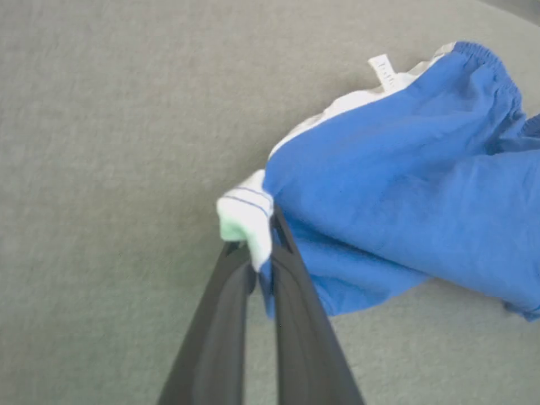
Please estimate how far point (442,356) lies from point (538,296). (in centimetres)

approximately 8.2 centimetres

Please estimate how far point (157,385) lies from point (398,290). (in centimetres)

approximately 14.4 centimetres

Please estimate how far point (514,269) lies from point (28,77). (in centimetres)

approximately 31.6 centimetres

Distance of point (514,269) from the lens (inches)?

approximately 7.5 inches

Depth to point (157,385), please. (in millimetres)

approximately 131 millimetres

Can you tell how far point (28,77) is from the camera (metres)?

approximately 0.127 metres

